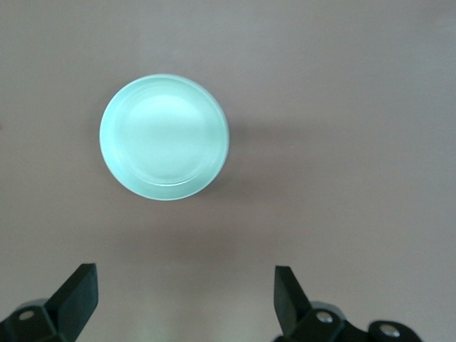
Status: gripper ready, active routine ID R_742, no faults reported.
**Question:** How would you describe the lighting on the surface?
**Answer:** The lighting is soft and fairly dim, with faint shadows and blurry reflections on the surface.

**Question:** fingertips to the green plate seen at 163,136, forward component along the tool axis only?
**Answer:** 13.1 inches

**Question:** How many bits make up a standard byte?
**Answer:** Eight bits

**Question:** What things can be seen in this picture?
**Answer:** A round pale green dish, a plain surface and two dark gripper fingers

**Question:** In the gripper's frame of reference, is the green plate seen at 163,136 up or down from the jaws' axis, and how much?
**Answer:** up 2.5 inches

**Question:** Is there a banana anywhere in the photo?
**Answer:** No, there is no banana in view.

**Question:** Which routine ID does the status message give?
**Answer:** R_742

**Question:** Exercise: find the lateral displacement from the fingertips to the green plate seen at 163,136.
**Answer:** left 2.3 inches

